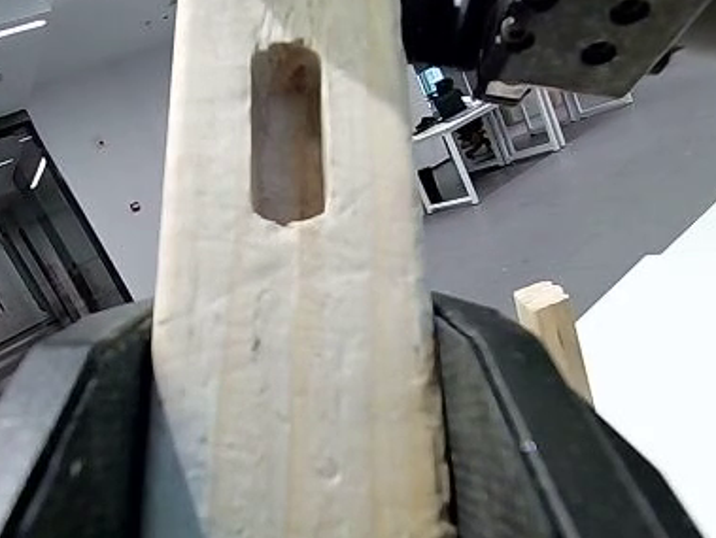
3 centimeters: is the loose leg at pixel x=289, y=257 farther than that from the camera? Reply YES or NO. YES
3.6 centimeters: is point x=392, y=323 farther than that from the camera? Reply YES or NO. YES
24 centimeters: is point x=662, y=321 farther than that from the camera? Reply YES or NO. YES
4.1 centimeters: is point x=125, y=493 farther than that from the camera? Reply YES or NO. YES
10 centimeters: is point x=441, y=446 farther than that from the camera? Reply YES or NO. NO
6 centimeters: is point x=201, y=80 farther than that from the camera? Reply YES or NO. YES
